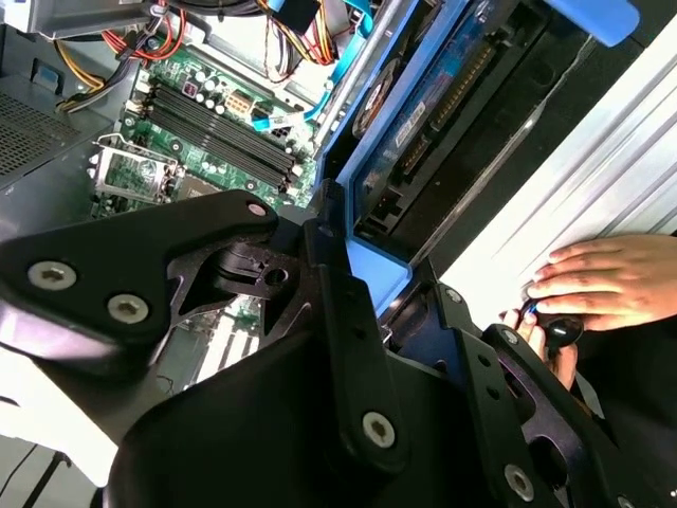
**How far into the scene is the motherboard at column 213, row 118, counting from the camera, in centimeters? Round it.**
About 36 centimeters.

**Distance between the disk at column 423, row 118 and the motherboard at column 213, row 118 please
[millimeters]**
276 millimeters or so.

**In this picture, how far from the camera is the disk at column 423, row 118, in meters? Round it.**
Approximately 0.13 meters.

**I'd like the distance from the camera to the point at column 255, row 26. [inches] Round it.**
Roughly 13 inches from the viewpoint.

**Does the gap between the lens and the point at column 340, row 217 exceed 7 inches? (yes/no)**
No

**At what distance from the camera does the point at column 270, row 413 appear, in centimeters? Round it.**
Estimated at 7 centimeters.

